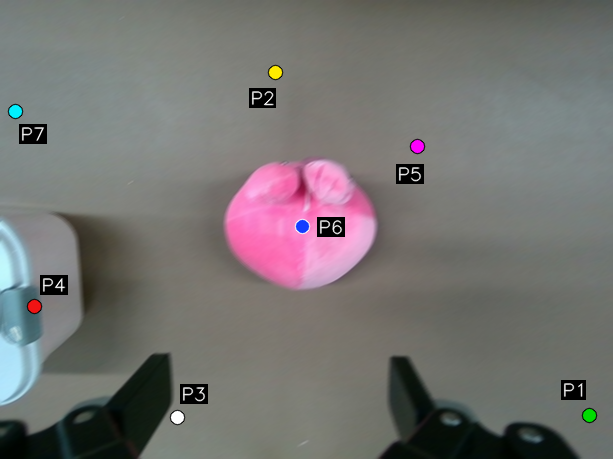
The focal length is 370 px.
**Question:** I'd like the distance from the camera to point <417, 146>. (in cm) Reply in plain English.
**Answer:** 52.9 cm from the camera.

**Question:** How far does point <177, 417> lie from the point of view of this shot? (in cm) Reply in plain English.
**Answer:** Point <177, 417> sits about 60.7 cm away.

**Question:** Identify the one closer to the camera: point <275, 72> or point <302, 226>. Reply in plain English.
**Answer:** Point <302, 226> is in front.

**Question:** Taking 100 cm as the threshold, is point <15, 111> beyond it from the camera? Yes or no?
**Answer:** no

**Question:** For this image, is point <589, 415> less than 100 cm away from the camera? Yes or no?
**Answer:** yes

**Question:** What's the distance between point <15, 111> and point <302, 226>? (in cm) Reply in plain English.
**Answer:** 45.6 cm

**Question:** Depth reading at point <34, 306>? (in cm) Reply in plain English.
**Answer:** 41.8 cm or so.

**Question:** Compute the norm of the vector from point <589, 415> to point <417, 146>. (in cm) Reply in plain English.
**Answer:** Roughly 52.7 cm.

